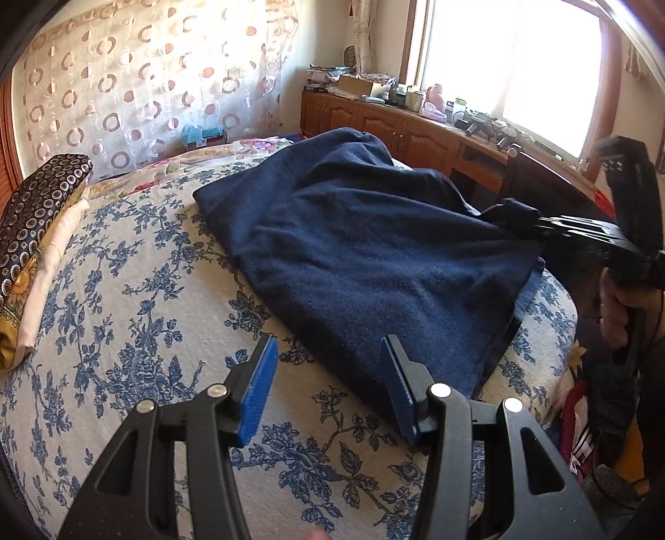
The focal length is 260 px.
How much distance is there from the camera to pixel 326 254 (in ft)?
0.63

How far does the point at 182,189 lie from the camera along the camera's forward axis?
28.4cm

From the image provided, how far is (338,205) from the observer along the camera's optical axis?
229 millimetres

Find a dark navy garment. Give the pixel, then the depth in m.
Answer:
[366, 246], 0.200 m

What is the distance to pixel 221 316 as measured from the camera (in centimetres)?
16.3

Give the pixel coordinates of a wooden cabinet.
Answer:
(398, 128)

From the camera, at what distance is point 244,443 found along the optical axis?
0.06 m

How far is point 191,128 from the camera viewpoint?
1449mm

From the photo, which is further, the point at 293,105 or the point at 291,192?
the point at 293,105

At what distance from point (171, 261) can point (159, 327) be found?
0.07 m

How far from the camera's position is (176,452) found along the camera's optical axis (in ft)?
0.31

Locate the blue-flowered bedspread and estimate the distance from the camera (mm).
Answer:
[138, 315], 152 mm

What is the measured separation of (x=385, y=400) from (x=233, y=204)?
8.14 inches

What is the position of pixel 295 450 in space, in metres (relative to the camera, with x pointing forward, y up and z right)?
(0.109, -0.090, -0.018)

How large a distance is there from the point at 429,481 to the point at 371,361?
0.09 m

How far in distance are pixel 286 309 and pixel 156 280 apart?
0.12 m

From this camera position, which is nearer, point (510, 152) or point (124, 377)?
point (124, 377)

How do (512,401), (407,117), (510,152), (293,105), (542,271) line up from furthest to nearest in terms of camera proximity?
(293,105) > (407,117) > (510,152) > (542,271) > (512,401)

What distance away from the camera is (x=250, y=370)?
0.281ft

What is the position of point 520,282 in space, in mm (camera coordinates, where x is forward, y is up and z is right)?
(153, -5, 142)
